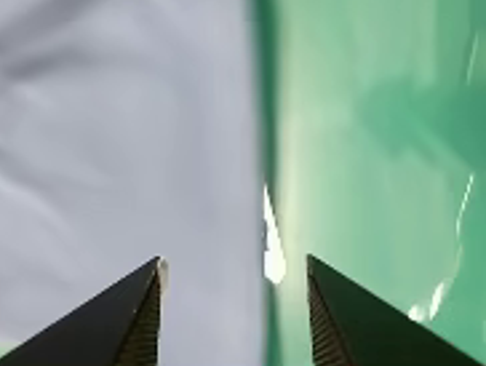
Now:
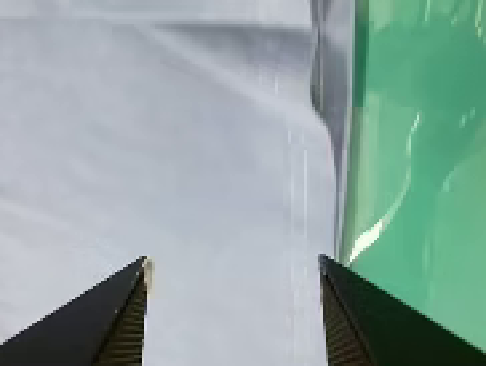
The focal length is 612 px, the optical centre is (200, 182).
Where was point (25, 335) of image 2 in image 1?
on the gripper
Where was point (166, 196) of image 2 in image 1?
[171, 129]
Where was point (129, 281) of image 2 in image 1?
on the gripper
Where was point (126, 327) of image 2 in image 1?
on the gripper
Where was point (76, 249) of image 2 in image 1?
[92, 208]
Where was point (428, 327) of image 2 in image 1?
on the gripper
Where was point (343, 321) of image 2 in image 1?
on the gripper
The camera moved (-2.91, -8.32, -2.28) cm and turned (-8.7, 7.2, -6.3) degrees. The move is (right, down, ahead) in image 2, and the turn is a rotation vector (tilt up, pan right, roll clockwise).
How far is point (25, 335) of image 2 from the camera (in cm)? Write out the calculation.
Same point in image 1: it moves with the camera, so can't triangulate
Depth ≈ 11.9 cm
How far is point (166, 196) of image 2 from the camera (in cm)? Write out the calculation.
Same point in image 1: (171, 129)
Lens distortion: small
Without the rotation = (171, 129) rotated by (8.7, -7.2, 6.3) degrees = (103, 25)
Shift in y = 25 − 196 = -171 px
Pixels from centre = 25 − 182 = -157 px
Depth = (focal length × move down − pixels from centre × move ahead) ÷ shift = (612 × (-8.32) − (-157) × (-2.28)) ÷ (-171) = (-5091.84 − 357.96) ÷ (-171) = -5449.8 ÷ (-171) = 31.9 cm
